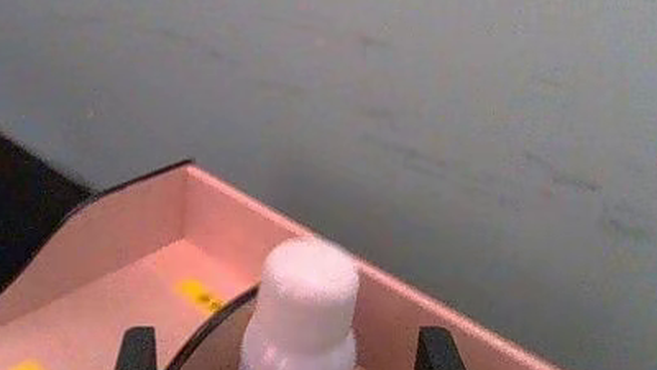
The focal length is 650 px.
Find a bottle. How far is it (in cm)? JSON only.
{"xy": [293, 365], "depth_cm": 23.1}
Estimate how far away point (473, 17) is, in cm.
33.7
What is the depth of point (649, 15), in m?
0.28
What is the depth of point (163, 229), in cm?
40.7
